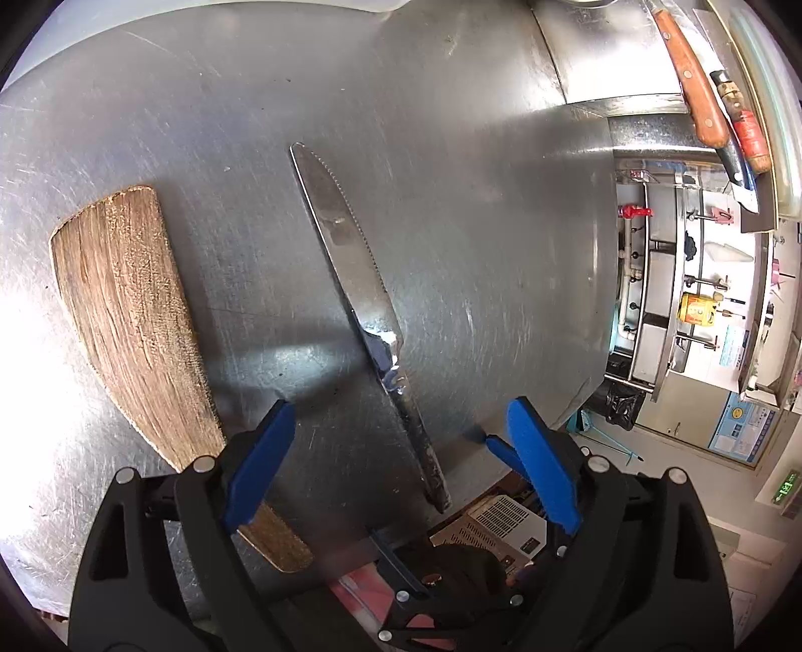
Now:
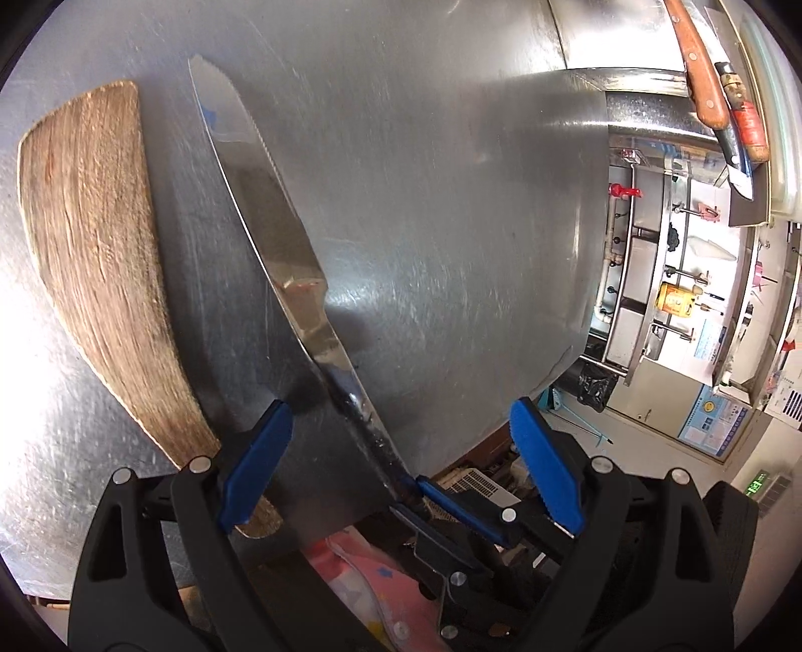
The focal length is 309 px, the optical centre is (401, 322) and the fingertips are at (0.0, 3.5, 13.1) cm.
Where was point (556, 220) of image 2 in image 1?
[570, 244]
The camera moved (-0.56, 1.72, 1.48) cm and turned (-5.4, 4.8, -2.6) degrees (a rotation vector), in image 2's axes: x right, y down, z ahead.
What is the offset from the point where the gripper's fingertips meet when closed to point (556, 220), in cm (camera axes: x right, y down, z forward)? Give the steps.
In image 1: (570, 244)
Lens distortion: too large to triangulate
Depth by eye ≈ 21.3 cm
Right of the camera ≈ 12.2 cm
Down from the camera ≈ -8.1 cm
Offset = (right, down, depth) - fingertips = (12.2, -8.1, 21.3) - (0.0, 3.5, 13.1) = (12.2, -11.6, 8.2) cm
Would closing now pinch that exact spot? no
